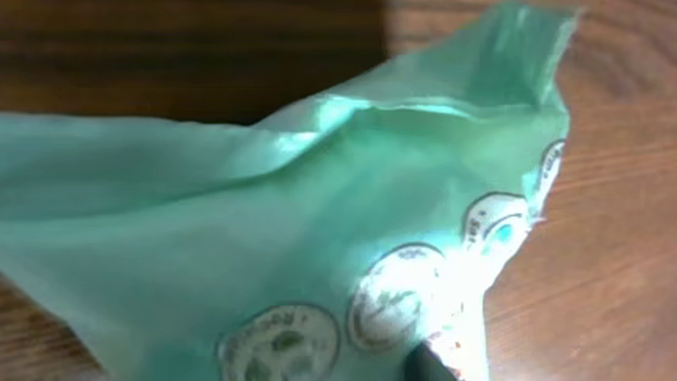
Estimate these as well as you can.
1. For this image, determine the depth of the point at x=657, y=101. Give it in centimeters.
17.1 centimeters
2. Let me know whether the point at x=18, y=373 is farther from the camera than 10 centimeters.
Nope
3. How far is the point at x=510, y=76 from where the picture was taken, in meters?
0.089 meters
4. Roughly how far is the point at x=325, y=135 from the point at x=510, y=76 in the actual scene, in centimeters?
3.5 centimeters
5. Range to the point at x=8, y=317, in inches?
2.8 inches
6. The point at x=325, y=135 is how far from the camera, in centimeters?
7.6 centimeters
